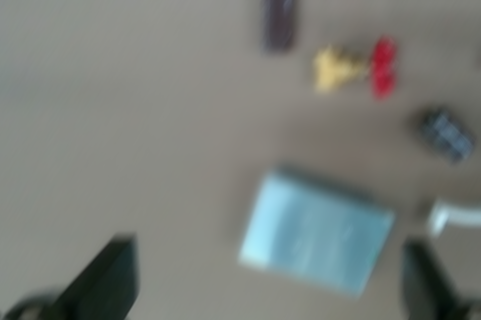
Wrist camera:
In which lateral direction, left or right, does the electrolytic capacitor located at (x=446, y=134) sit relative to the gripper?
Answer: right
